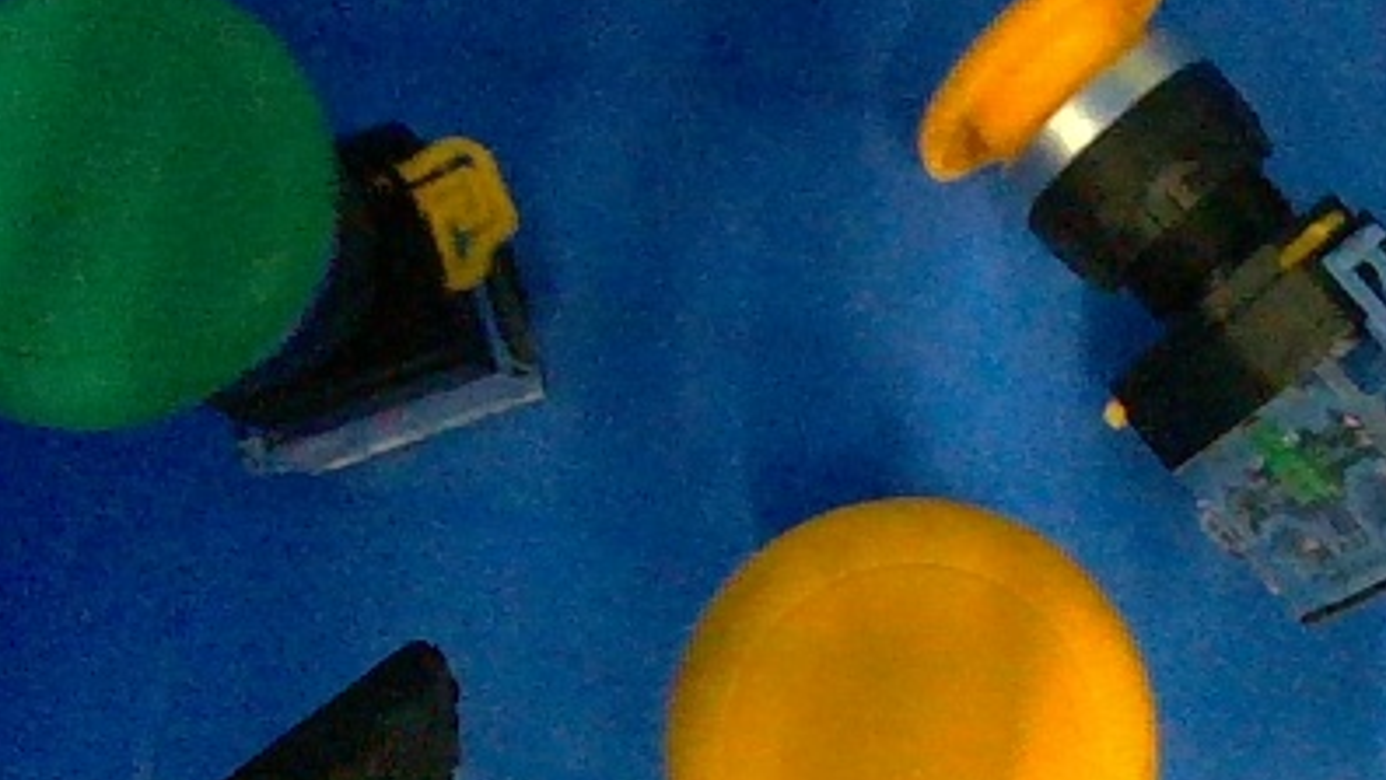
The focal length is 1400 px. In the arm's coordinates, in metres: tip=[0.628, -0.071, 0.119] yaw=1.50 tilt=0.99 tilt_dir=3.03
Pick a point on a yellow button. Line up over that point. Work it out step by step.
Yellow button: pixel (911, 722)
Spot straight below the gripper: (999, 701)
Offset right in the picture: about -0.007 m
Offset up in the picture: about -0.001 m
Picture right, in the arm's axes = (cos(yaw), sin(yaw)) = (cos(1.50), sin(1.50)) = (0.071, 0.997)
Picture up, in the arm's axes = (-sin(yaw), cos(yaw)) = (-0.997, 0.071)
Move = offset right * picture right + offset up * picture up = -0.007 * (0.071, 0.997) + (-0.001) * (-0.997, 0.071) = (0.001, -0.007) m
New position = tip + move = (0.628, -0.071) + (0.001, -0.007) = (0.629, -0.078) m
Distance to move = sqrt(0.001^2 + (-0.007)^2) = 0.007 m
Lined up before moving (within 0.02 m)? 0.007 < 0.02, so yes
